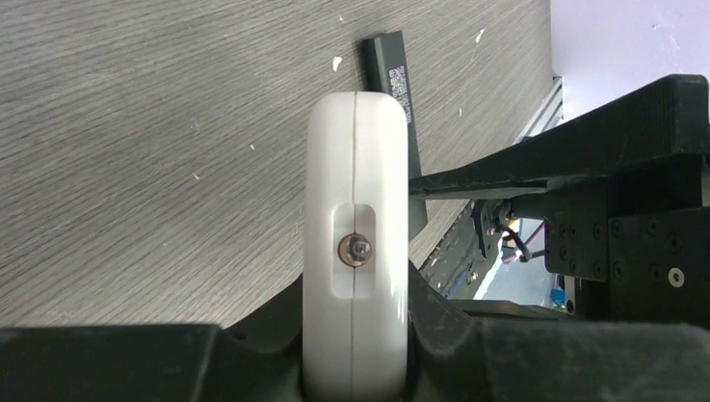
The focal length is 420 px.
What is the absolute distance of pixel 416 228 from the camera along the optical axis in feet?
1.091

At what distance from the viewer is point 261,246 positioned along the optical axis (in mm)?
225

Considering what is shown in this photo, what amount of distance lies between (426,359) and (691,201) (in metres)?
0.117

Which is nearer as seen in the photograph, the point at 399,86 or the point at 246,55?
the point at 246,55

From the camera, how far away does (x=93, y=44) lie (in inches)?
6.10

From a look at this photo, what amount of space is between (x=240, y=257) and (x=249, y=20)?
4.67 inches

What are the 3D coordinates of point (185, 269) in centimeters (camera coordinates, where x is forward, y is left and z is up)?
(19.2, 7.7, -3.1)

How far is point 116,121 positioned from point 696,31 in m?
0.729

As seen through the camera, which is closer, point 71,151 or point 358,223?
point 358,223

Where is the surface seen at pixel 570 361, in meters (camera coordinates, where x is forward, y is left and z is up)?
(0.032, -0.017, -0.013)

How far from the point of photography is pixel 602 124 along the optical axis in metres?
0.127

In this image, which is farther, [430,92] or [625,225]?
[430,92]

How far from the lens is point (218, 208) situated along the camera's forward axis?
0.665 feet

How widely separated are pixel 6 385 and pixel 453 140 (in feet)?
1.291

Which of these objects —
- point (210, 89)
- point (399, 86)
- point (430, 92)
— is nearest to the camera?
point (210, 89)

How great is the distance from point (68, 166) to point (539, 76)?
0.617 metres

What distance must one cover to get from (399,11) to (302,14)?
0.337 feet

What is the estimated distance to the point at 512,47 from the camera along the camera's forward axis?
508 millimetres

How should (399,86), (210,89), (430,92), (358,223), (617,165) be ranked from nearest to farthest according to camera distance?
(358,223) → (617,165) → (210,89) → (399,86) → (430,92)

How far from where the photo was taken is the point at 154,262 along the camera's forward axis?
18.0 centimetres

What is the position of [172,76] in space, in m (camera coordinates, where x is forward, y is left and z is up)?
(0.179, 0.077, 0.053)

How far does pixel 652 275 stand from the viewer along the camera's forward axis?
127 millimetres

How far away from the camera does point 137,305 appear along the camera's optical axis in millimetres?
176
